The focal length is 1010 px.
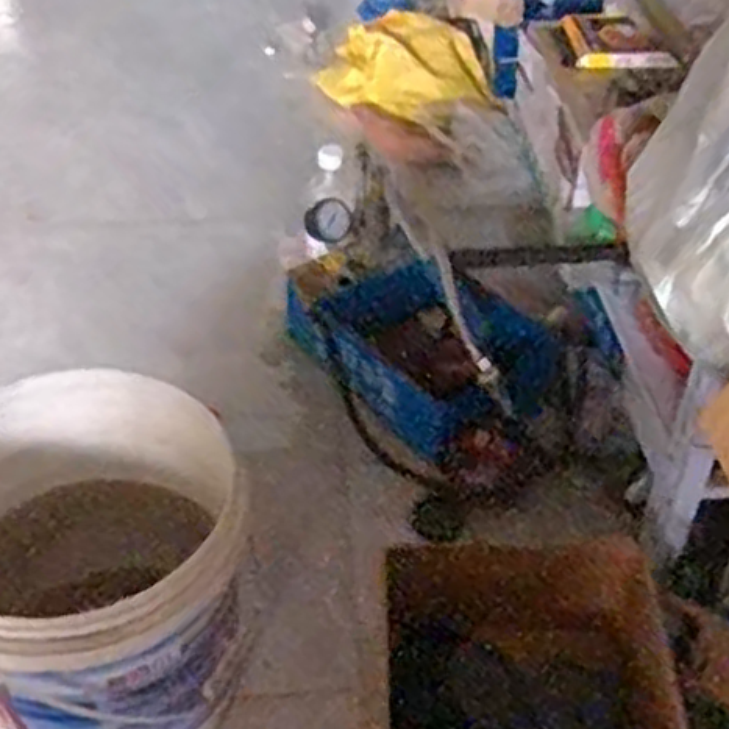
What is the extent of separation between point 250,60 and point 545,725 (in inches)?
55.32

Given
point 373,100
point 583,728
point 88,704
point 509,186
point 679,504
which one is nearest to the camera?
point 88,704

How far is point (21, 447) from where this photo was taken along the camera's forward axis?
33.02 inches

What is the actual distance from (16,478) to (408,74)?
105.0 centimetres

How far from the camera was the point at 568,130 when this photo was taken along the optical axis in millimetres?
1323

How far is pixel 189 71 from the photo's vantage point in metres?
1.973

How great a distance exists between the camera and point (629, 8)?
1428mm

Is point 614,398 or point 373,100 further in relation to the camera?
point 373,100

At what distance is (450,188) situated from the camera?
5.148ft

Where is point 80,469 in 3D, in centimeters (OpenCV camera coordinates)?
(-25.1, 9.2, 88.6)

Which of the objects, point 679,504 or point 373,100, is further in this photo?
point 373,100

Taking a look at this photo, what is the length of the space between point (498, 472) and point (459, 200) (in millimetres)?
605

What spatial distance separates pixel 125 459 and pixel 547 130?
76.9 cm

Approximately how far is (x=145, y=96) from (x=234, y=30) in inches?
8.72

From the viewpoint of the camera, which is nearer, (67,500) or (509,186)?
(67,500)

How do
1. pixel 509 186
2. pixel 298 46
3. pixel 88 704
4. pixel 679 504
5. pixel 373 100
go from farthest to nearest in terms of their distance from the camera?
pixel 298 46 > pixel 373 100 > pixel 509 186 > pixel 679 504 > pixel 88 704

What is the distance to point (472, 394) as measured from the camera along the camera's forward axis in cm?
110.7

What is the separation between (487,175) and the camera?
1.540 metres

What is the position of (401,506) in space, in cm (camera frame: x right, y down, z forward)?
(3.9, 14.9, 106.1)

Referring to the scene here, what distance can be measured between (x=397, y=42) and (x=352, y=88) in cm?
12.6

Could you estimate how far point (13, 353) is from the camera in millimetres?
1242

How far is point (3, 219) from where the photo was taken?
1497mm

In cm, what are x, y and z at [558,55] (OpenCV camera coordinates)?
(26.0, -41.6, 139.0)
